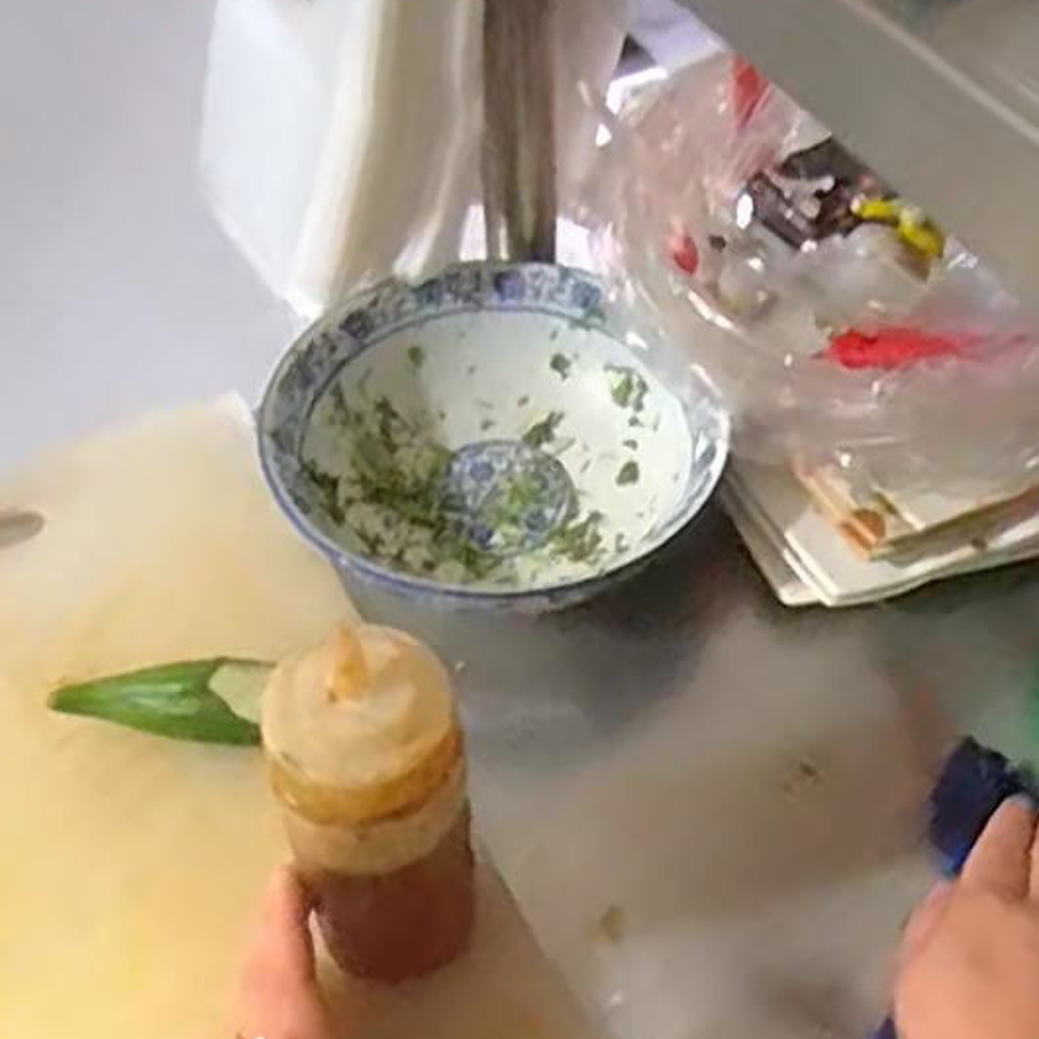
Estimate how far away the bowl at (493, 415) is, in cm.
55.8
